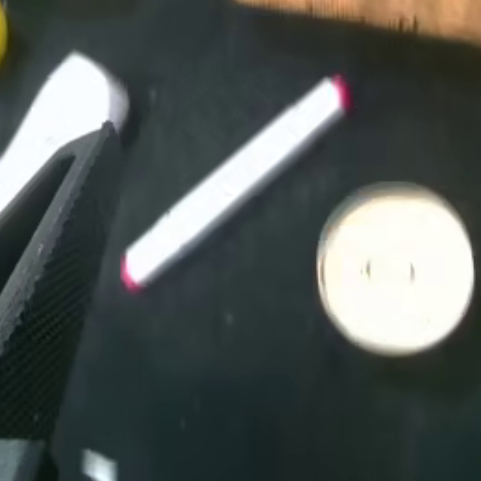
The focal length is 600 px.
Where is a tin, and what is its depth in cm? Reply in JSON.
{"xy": [394, 267], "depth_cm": 25.8}
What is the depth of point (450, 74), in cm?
31.5
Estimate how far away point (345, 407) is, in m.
0.277
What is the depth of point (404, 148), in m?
0.309
